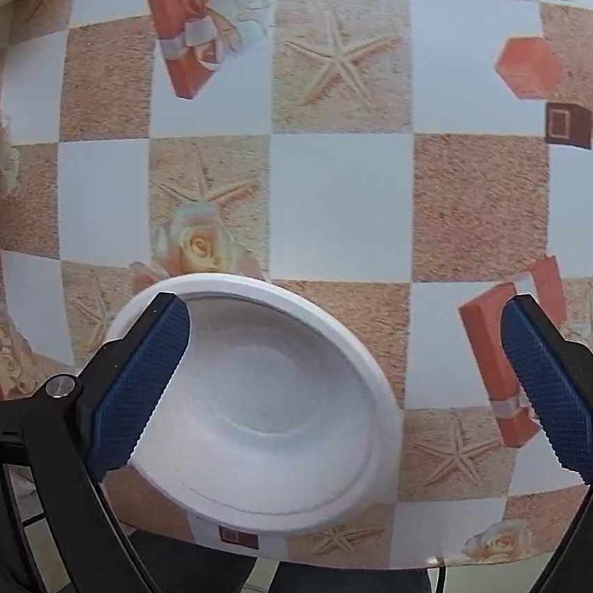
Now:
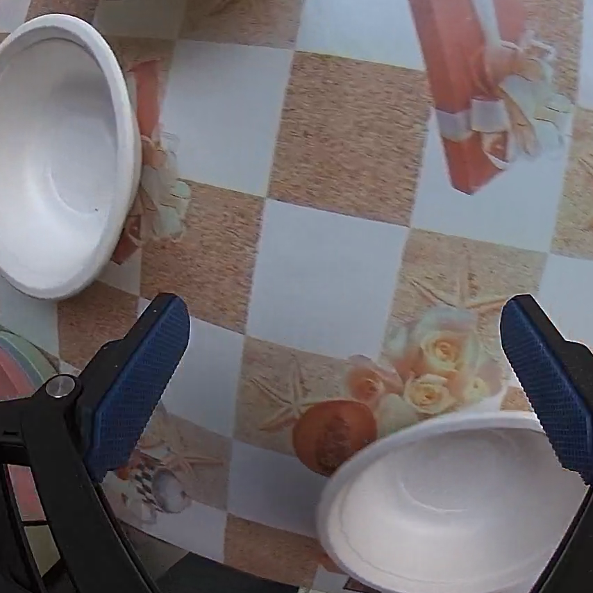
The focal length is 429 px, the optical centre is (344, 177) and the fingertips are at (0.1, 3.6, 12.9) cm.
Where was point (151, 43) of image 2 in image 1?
out of view
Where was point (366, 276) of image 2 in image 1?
[125, 187]
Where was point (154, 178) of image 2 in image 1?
out of view
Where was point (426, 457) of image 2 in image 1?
[204, 363]
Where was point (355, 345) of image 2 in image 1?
[131, 253]
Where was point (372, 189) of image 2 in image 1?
[120, 115]
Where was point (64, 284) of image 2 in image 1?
out of view
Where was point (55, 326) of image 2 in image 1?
out of view
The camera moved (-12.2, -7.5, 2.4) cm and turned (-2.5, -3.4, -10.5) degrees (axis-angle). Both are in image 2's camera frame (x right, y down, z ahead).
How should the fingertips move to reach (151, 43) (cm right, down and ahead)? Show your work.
Match in image 1: out of view, so can't triangulate
Depth ≈ 22.2 cm
Right of the camera ≈ -11.2 cm
Down from the camera ≈ -7.8 cm
From the fingertips = (right, down, depth) - fingertips = (-11.2, -7.8, 22.2) - (0.1, 3.6, 12.9) = (-11.3, -11.4, 9.3) cm
Between the fingers? no
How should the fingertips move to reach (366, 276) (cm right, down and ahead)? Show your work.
Match in image 1: (125, 187)
Lens distortion: too large to triangulate
Depth ≈ 20.9 cm
Right of the camera = (x - centre x) * depth / focal length = (366 - 344) * 20.9 / 429 = 1.1 cm
Down from the camera = (y - centre y) * depth / focal length = (276 - 177) * 20.9 / 429 = 4.8 cm
From the fingertips = (right, down, depth) - fingertips = (1.1, 4.8, 20.9) - (0.1, 3.6, 12.9) = (1.0, 1.2, 8.0) cm
Between the fingers? no
